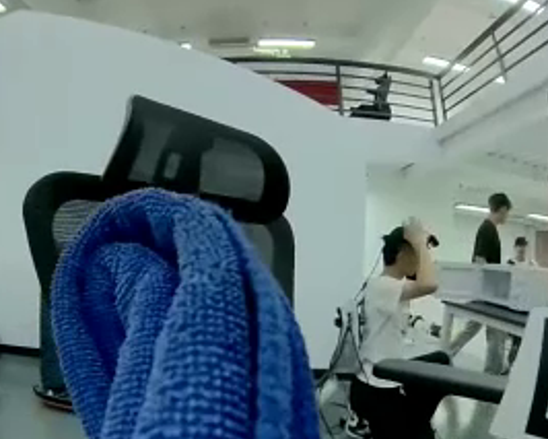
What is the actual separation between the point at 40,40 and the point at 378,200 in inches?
203.92

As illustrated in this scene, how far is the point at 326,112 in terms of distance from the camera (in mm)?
2625

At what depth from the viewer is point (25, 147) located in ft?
7.358

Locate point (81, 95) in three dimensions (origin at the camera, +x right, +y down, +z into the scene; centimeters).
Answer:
(-155.3, -116.4, 235.6)

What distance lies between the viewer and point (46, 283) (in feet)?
0.928

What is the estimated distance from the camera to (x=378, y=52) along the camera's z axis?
654.4cm

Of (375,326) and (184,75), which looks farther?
(184,75)

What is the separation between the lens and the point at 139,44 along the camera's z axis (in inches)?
97.54

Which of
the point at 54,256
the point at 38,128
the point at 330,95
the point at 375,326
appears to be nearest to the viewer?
the point at 54,256

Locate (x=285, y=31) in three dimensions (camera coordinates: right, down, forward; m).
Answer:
(0.424, -4.114, 6.861)

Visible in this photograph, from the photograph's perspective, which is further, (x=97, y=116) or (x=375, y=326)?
(x=97, y=116)

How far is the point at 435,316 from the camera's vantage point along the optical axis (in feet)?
16.267

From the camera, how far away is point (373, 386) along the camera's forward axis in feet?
4.880

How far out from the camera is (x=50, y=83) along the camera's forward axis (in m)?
2.344

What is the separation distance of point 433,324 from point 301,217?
355.5cm

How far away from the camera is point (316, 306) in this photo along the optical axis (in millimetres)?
2427

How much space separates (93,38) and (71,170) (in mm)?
1278

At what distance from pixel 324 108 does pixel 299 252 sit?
1.173m

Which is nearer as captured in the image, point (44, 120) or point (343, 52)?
point (44, 120)

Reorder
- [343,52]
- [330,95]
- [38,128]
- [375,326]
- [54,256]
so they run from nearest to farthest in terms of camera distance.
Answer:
[54,256]
[375,326]
[38,128]
[330,95]
[343,52]

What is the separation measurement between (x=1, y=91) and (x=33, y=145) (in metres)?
0.804

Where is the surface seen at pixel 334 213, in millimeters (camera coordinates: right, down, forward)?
(468, -53, 2530)

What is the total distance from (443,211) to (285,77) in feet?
11.652
